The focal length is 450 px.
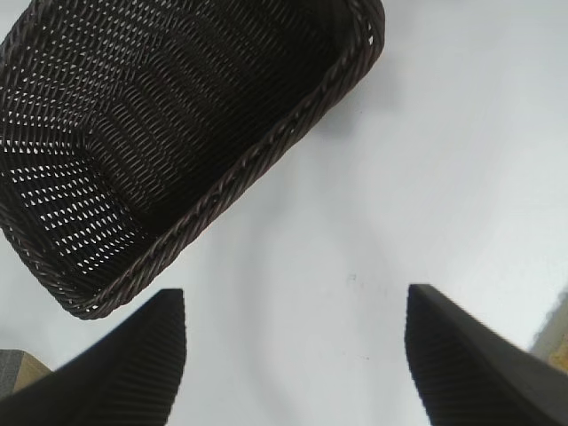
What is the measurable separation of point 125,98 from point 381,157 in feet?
0.727

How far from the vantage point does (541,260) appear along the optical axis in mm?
314

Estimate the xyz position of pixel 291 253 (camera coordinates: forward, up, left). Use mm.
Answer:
(369, -41, -4)

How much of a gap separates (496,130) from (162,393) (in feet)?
0.959

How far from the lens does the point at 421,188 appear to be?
1.106 ft

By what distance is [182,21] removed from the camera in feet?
1.225

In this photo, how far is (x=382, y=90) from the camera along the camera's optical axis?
1.109ft

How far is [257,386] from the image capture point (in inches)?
14.84

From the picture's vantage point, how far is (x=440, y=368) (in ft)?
0.325

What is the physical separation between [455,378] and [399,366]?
27.2 cm

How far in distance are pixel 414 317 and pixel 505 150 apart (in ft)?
0.805

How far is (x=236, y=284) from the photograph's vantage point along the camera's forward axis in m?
0.383

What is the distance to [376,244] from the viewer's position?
34.9cm

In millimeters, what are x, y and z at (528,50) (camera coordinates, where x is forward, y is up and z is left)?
(311, 104, -164)

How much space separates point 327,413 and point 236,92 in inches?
10.35

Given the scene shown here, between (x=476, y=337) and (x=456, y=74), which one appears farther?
(x=456, y=74)

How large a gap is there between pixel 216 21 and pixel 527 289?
30.7cm

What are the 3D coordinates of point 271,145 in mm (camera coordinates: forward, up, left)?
(250, 32, 9)

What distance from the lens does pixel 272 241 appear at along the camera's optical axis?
374 millimetres

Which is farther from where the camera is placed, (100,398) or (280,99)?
(280,99)

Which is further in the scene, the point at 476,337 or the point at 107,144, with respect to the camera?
the point at 107,144
